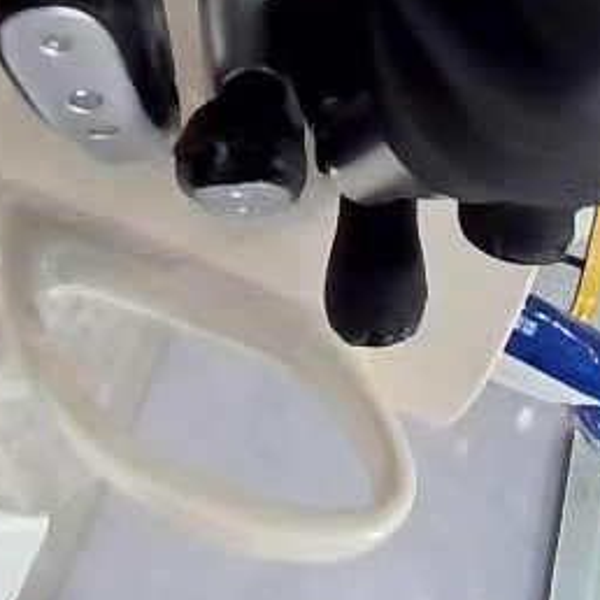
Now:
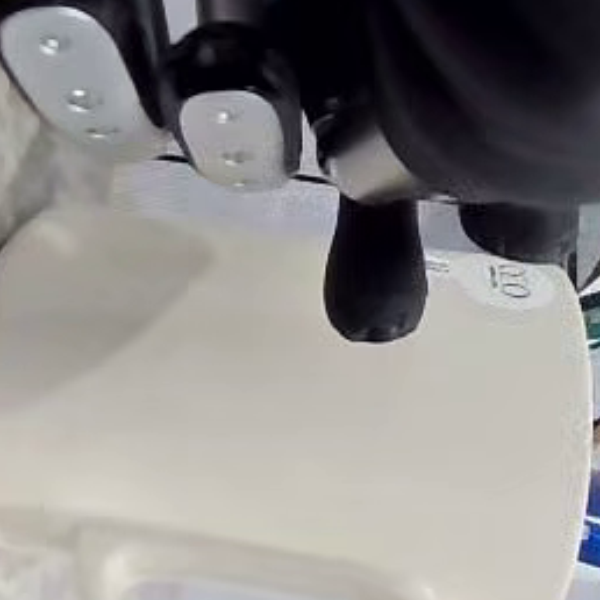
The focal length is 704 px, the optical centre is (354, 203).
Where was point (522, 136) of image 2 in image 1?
on the gripper
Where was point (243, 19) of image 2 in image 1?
on the gripper
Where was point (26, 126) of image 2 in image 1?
out of view
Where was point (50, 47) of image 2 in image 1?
on the gripper
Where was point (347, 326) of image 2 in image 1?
on the gripper
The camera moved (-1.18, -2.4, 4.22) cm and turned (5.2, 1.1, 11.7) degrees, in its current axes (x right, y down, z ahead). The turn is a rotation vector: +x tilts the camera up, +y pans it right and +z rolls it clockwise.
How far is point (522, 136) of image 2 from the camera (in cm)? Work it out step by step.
Same point in image 1: it moves with the camera, so can't triangulate
Depth by eye ~ 7.7 cm
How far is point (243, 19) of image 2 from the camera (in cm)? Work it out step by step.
Same point in image 1: it moves with the camera, so can't triangulate
Depth by eye ~ 10.5 cm
